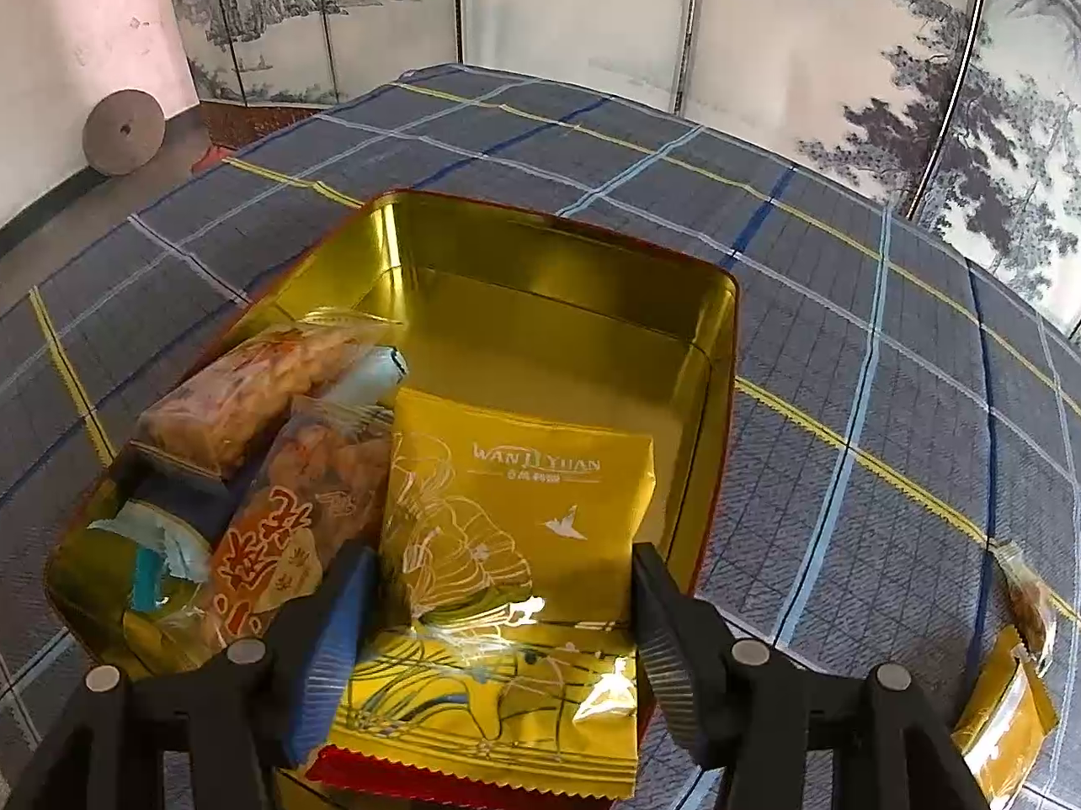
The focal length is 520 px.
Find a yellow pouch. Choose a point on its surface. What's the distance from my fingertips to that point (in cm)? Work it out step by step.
Where the fingertips would meet: at (499, 555), depth ≈ 12.9 cm
Yellow pouch: at (511, 520), depth ≈ 11.1 cm
Forward = object depth − fingertip depth = 11.1 − 12.9 = -1.8 cm
Right of the fingertips ≈ 0.2 cm
Down from the fingertips ≈ -1.3 cm
Distance = √(forward² + right² + down²) = √((-1.8)² + 0.2² + (-1.3)²) = 2.2 cm
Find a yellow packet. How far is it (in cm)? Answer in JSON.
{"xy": [535, 717], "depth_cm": 9.0}
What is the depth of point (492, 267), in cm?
25.0
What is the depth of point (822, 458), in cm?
19.7
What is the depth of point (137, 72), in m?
1.780
